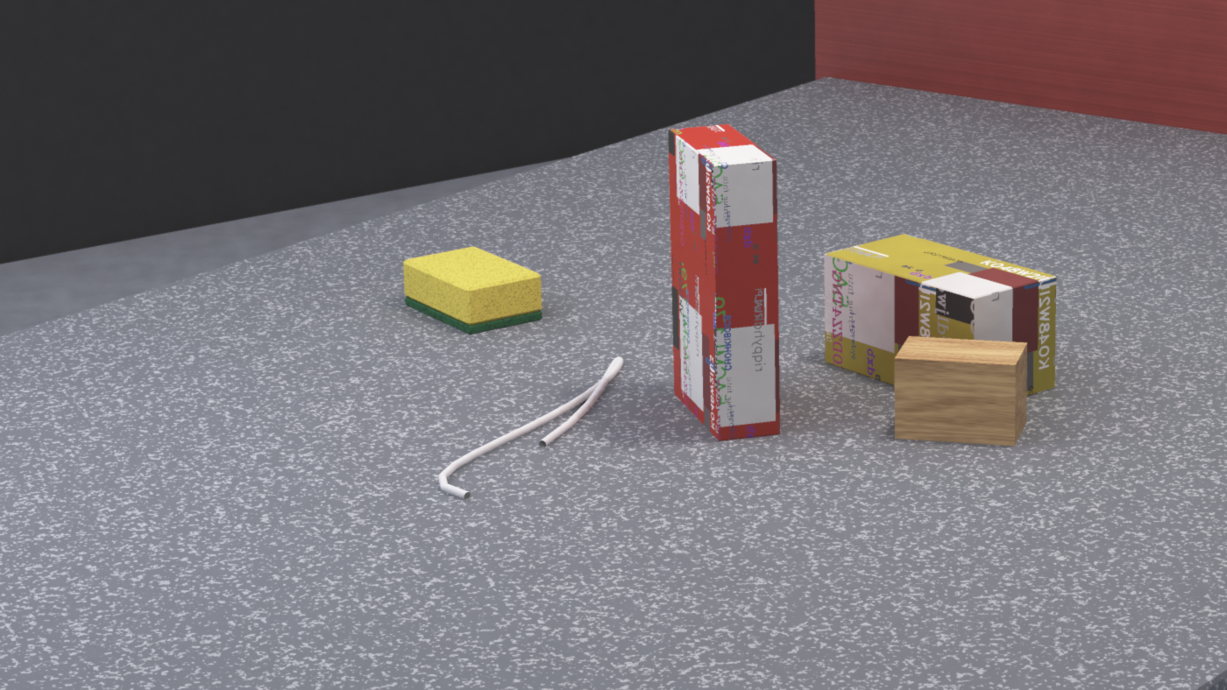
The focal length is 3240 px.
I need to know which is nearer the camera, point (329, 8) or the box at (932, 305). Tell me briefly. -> It looks like the box at (932, 305) is nearer.
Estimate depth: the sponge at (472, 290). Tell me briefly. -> Roughly 214 cm from the viewpoint.
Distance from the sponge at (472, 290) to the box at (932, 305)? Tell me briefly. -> It's about 33 cm.
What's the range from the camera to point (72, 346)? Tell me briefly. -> I'd estimate 215 cm.
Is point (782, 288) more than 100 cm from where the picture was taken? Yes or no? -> Yes
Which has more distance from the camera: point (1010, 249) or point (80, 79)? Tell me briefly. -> Point (80, 79) is further away.
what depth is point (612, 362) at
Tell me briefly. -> Around 207 cm.
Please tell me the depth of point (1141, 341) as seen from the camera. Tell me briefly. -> Around 209 cm.
